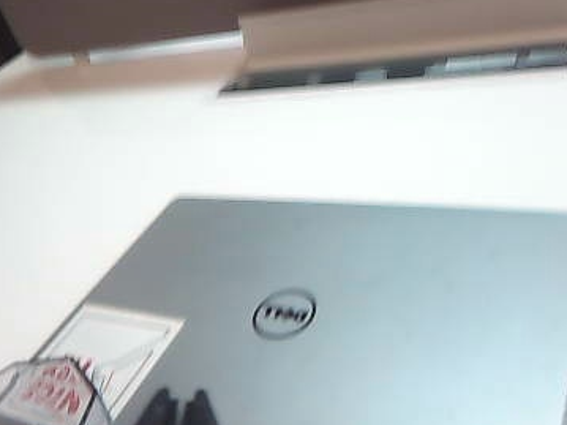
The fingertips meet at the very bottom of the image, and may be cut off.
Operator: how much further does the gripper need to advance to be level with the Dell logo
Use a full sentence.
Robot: The approach depth from the fingertips to the Dell logo is about 25.7 cm.
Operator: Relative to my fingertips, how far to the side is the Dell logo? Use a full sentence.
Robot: Measured sideways from the fingers, the position of the Dell logo is 2.5 cm right.
